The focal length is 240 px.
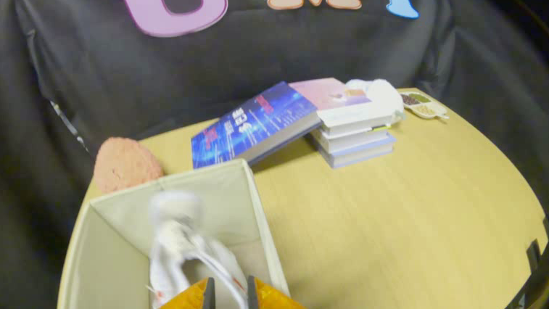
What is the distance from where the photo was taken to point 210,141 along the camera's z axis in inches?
18.70

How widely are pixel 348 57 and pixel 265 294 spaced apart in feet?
2.736

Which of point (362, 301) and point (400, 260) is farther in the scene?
point (400, 260)

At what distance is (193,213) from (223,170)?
0.074m

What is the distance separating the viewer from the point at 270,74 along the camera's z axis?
0.714 metres

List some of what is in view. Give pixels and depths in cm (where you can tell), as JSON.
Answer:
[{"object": "white shoe", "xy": [189, 249]}, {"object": "blue book", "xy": [252, 125], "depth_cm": 44.8}, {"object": "cream fabric storage box", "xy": [91, 272], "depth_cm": 15.7}, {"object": "light wooden table", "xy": [418, 228], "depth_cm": 33.0}]

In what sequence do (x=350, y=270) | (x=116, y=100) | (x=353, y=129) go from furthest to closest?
(x=116, y=100) → (x=353, y=129) → (x=350, y=270)

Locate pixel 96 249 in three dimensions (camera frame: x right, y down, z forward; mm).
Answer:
(-189, 111, 181)

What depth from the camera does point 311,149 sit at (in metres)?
0.508

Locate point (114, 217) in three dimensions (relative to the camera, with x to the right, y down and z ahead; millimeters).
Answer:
(-185, 79, 223)

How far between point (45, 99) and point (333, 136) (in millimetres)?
832

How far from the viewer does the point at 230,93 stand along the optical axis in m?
0.719

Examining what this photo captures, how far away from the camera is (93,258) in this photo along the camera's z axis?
0.171 metres

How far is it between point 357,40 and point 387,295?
0.817m

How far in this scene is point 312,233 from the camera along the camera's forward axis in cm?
34.4

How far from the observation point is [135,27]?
49.5 centimetres

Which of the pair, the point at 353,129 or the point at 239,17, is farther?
the point at 239,17

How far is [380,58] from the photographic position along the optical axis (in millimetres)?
760
